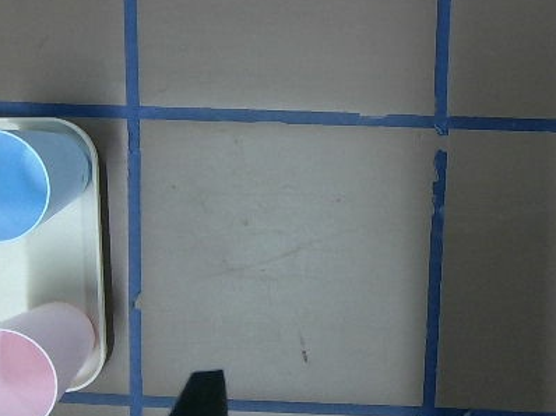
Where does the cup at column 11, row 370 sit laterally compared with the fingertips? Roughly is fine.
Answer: 28 centimetres left
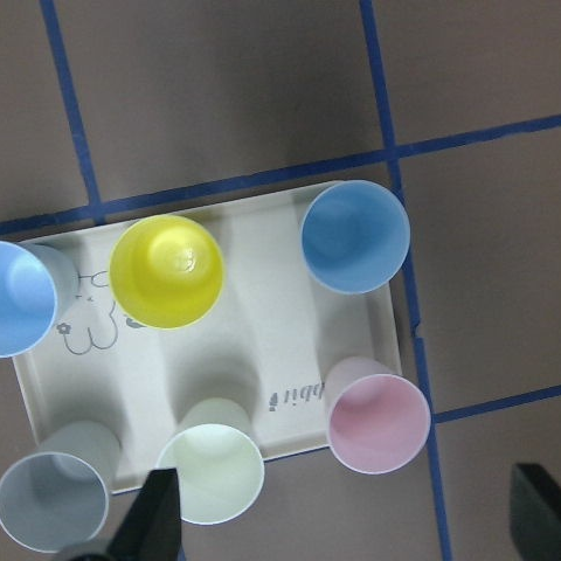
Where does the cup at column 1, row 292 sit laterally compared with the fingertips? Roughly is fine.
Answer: 23 centimetres left
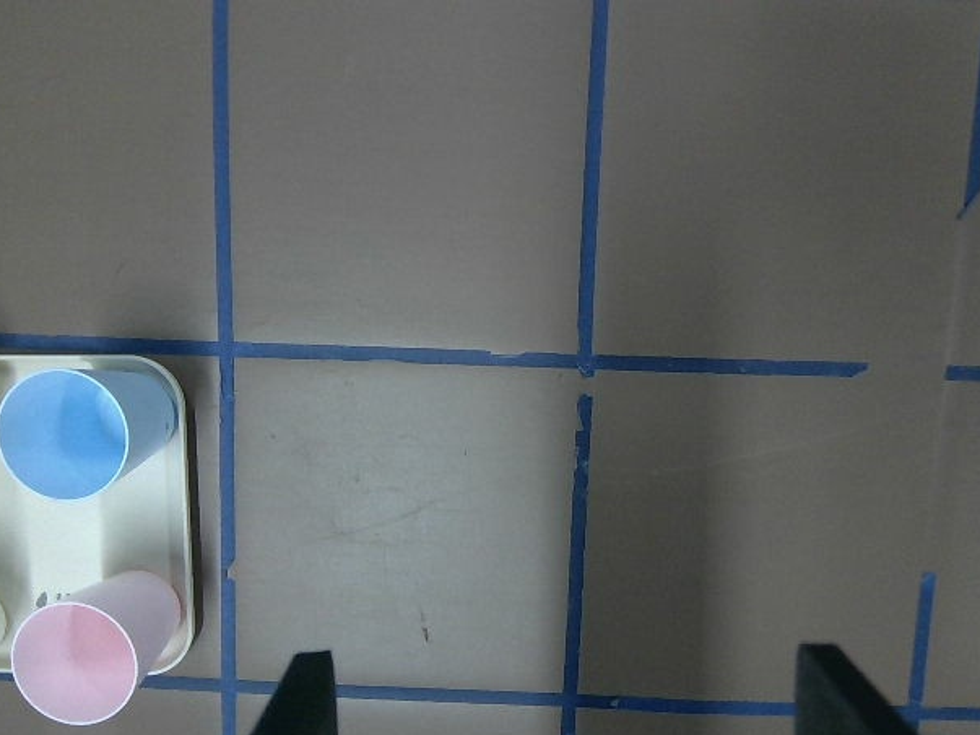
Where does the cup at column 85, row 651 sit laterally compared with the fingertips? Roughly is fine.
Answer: 28 centimetres left
